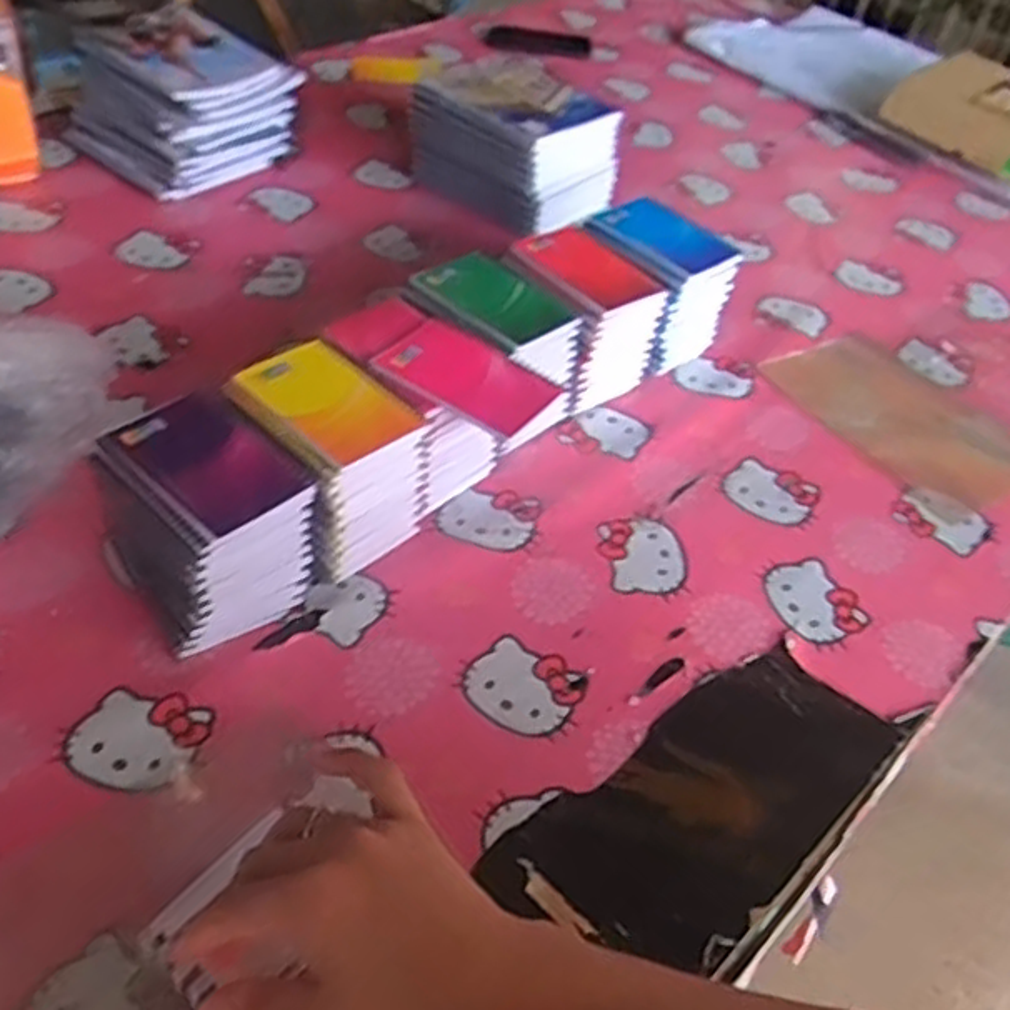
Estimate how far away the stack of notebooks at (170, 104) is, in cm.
115.5
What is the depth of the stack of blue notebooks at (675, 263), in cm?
97.7
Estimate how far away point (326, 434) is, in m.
0.700
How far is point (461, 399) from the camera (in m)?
0.748
